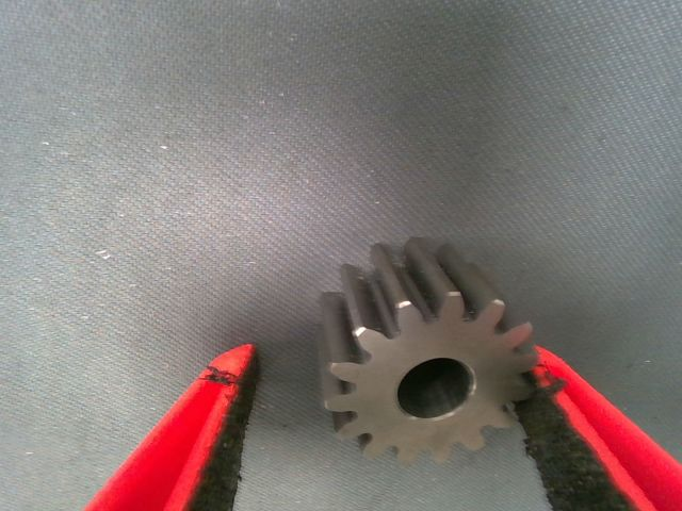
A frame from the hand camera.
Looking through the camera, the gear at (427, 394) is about 83 mm away.
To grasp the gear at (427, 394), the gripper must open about 40 mm.
